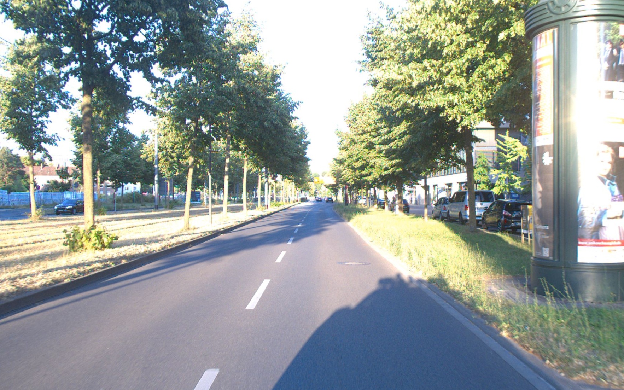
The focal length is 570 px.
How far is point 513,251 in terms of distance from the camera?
16.1 metres

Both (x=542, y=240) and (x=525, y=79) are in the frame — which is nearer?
(x=542, y=240)

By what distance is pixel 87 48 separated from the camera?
575 inches

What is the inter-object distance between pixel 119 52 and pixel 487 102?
9.67m

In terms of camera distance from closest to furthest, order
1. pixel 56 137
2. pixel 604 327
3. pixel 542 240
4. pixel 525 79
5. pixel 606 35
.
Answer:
1. pixel 604 327
2. pixel 606 35
3. pixel 542 240
4. pixel 525 79
5. pixel 56 137

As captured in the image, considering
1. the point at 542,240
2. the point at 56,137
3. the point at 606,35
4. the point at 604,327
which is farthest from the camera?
the point at 56,137

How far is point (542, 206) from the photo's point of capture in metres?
8.99

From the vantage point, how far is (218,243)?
19.5 meters

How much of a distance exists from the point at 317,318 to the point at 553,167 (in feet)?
14.3

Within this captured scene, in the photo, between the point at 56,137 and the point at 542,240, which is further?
the point at 56,137

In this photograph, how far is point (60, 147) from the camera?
3519 cm

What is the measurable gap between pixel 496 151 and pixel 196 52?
5228 centimetres

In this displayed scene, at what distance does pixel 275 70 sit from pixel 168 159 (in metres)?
30.6

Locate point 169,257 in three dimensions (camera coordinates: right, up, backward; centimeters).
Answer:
(-368, -154, -1483)

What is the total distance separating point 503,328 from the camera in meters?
6.58

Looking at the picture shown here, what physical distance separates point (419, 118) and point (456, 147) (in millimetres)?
2077

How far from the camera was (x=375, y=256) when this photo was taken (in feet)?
52.6

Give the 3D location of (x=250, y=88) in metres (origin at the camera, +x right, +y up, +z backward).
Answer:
(-3.53, 5.77, -32.59)

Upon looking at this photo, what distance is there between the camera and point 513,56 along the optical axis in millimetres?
14072

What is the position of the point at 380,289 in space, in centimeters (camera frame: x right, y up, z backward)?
(118, -156, -984)

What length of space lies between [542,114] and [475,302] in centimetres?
308

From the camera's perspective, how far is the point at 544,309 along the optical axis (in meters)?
7.24

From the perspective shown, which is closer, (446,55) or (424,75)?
(446,55)
